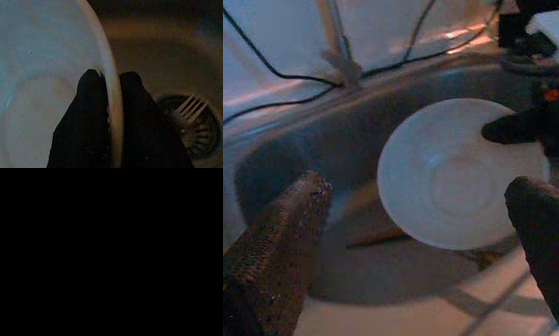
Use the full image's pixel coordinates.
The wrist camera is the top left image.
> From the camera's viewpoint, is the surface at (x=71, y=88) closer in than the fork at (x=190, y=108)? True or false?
true
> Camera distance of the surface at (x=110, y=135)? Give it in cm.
6.9
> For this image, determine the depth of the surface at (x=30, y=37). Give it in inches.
5.1
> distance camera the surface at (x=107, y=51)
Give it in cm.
7.4
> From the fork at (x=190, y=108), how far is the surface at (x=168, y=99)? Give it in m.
0.030
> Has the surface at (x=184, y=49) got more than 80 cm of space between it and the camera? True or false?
false
